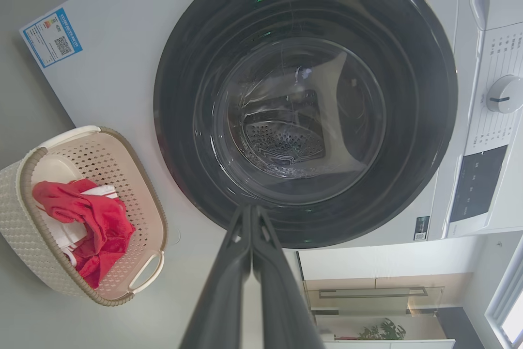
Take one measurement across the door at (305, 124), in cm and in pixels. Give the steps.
Actual size ~ 44.6 cm
Edge pixels: (155, 124), (454, 124)
Size in pixels = 454 - 155 = 299 px
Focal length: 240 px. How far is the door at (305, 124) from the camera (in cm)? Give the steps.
Distance from the camera = focal length * actual size / size in pixels = 240 * 44.6 / 299 = 35.8 cm
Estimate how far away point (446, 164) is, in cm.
36.8
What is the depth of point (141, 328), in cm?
58.2
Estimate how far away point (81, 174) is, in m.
0.46
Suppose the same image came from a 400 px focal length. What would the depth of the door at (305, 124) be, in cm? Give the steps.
Distance from the camera = focal length * actual size / size in pixels = 400 * 44.6 / 299 = 59.7 cm
